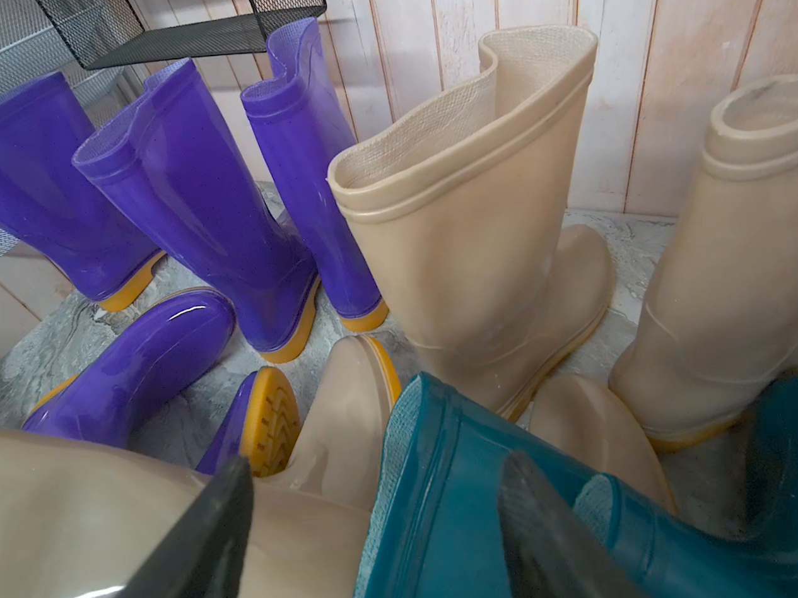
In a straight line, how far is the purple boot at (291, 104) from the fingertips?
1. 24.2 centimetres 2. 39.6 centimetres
1
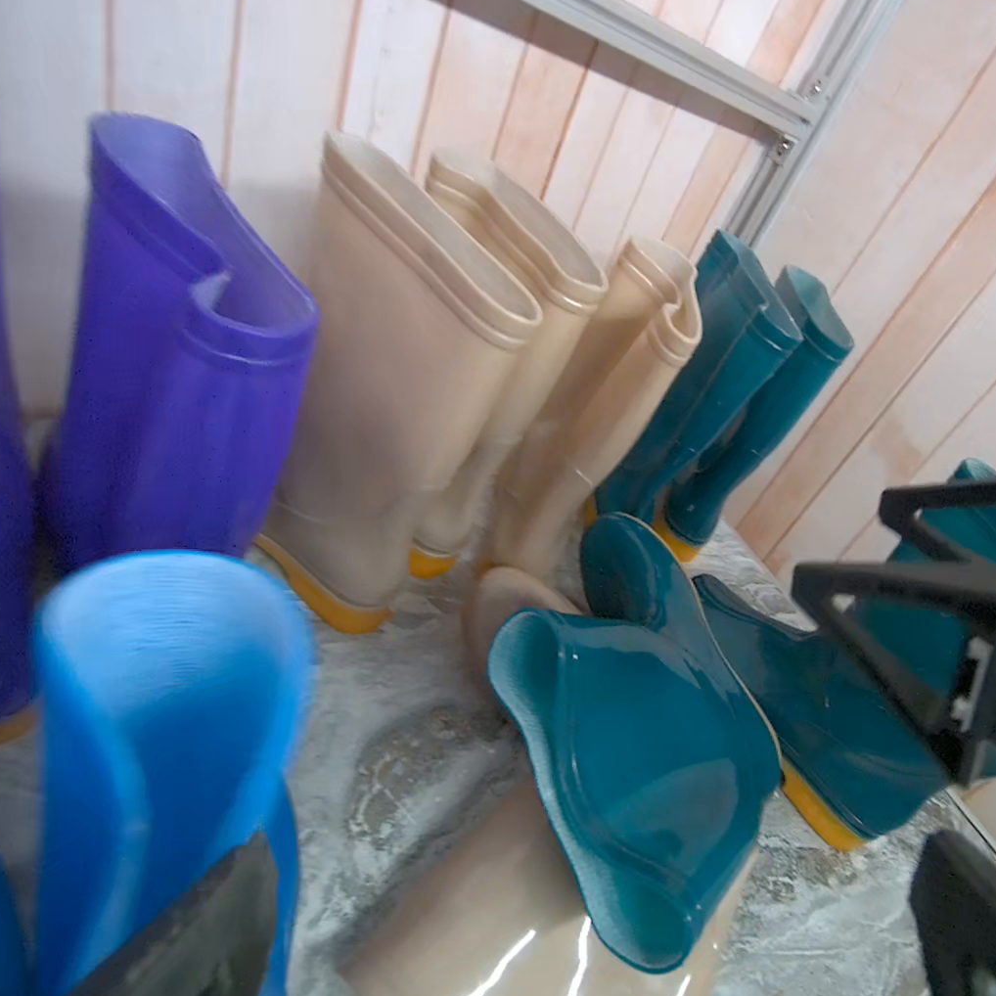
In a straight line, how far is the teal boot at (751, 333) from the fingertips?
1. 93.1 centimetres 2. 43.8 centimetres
2
